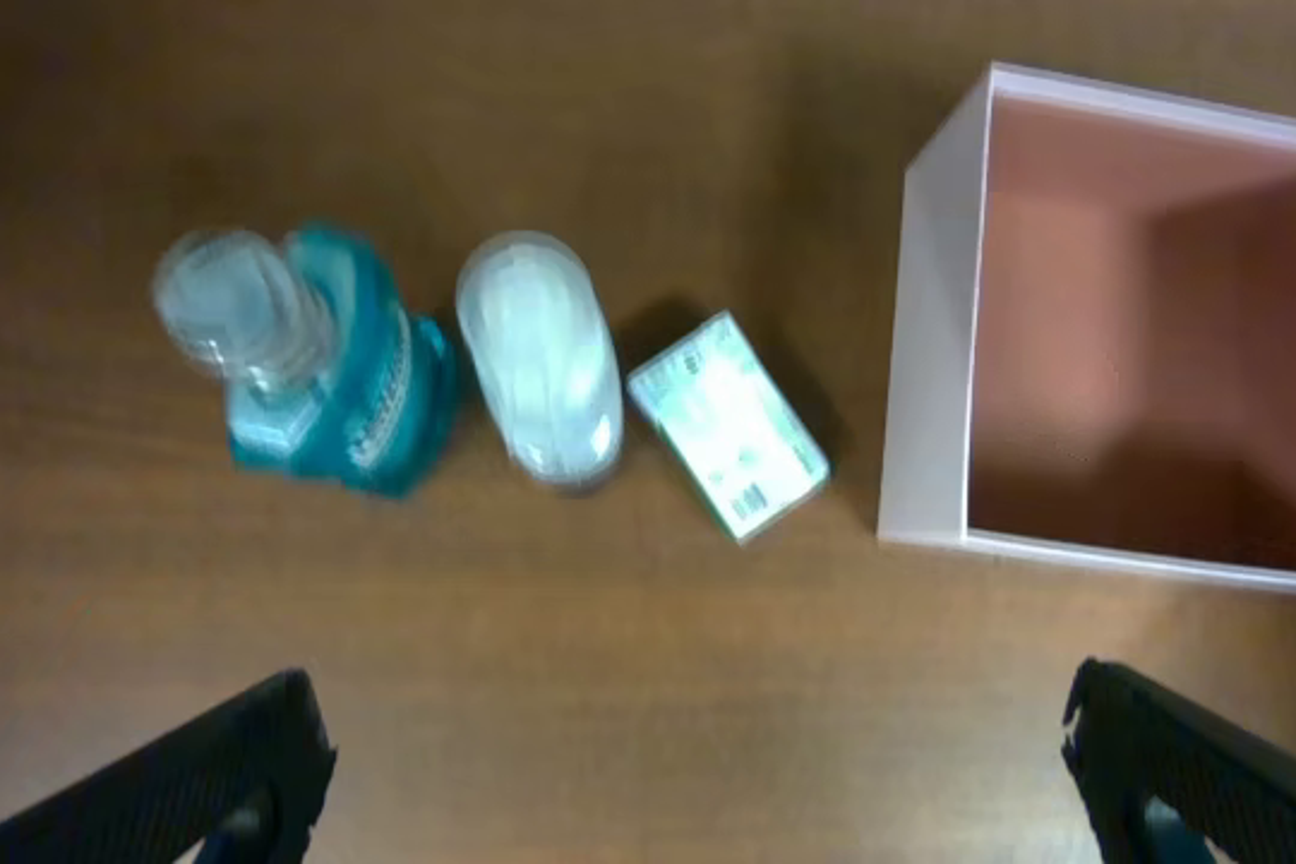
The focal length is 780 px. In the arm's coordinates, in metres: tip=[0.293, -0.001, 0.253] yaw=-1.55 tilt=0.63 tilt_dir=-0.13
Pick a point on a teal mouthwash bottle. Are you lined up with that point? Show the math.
Teal mouthwash bottle: at (286, 320)
Going straight down, the gripper lands at: (646, 605)
Gap right in the image ≈ -0.098 m
Gap up in the image ≈ 0.079 m
Image right, in the arm's axes = (cos(yaw), sin(yaw)) = (cos(-1.55), sin(-1.55)) = (0.021, -1.000)
Image up, in the arm's axes = (-sin(yaw), cos(yaw)) = (1.000, 0.021)
Move = gap right · image right + gap up · image up = -0.098 · (0.021, -1.000) + 0.079 · (1.000, 0.021) = (0.077, 0.100) m
New position = tip + move = (0.293, -0.001) + (0.077, 0.100) = (0.370, 0.099) m
Length of the move = √(0.077² + 0.100²) = 0.126 m
Lined up (within 0.02 m)? 0.126 ≥ 0.02, so no
